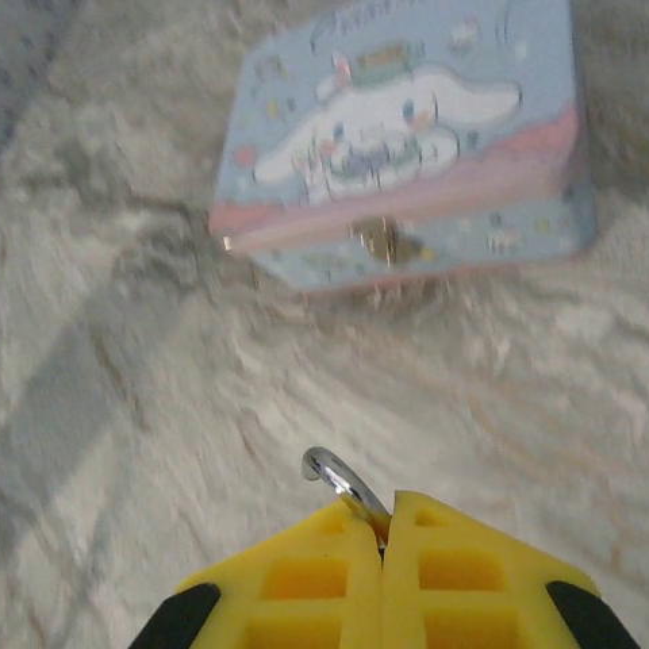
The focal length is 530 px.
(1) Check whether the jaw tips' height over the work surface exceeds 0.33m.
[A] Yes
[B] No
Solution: B
